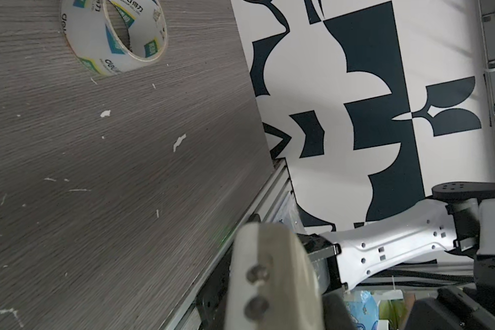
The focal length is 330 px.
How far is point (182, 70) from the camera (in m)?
0.46
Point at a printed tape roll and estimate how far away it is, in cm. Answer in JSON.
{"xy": [118, 53], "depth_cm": 29.6}
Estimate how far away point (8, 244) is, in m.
0.23
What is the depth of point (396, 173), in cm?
71.7
